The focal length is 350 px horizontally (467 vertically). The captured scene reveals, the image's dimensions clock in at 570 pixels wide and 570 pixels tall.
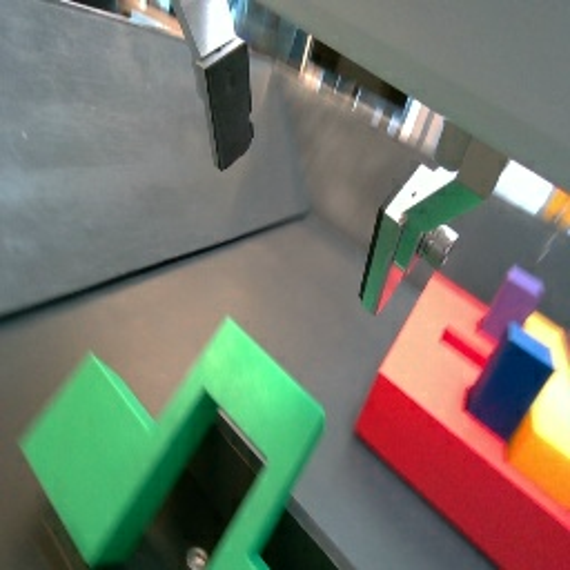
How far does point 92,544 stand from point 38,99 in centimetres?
28.0

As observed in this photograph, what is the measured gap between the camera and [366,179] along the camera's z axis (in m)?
0.554

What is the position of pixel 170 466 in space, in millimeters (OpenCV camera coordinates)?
(-53, 67, 170)

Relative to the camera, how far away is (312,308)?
404mm

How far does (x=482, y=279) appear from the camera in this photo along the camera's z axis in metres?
0.491

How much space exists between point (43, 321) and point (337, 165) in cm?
44.9

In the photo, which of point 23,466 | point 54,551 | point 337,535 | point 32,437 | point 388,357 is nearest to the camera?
point 54,551

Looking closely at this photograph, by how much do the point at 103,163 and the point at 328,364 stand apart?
0.854 feet

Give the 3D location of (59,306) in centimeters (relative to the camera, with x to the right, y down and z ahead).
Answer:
(-17.7, 1.3, 27.8)

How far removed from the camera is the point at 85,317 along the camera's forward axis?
0.280 m

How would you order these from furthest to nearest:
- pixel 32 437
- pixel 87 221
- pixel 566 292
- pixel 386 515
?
pixel 566 292, pixel 87 221, pixel 386 515, pixel 32 437

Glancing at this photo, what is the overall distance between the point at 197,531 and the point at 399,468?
0.531 feet

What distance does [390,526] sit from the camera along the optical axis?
24.2cm

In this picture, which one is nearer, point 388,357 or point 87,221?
point 388,357

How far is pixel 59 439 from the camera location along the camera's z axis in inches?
6.50

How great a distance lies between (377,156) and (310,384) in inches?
13.33

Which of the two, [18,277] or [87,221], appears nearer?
[18,277]

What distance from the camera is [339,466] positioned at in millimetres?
264

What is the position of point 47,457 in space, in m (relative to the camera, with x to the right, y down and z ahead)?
(-0.109, 0.061, 0.163)

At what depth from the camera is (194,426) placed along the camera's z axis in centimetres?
17.5

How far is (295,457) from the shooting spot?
0.150 meters

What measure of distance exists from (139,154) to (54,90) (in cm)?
8.1

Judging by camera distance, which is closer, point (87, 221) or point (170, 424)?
point (170, 424)
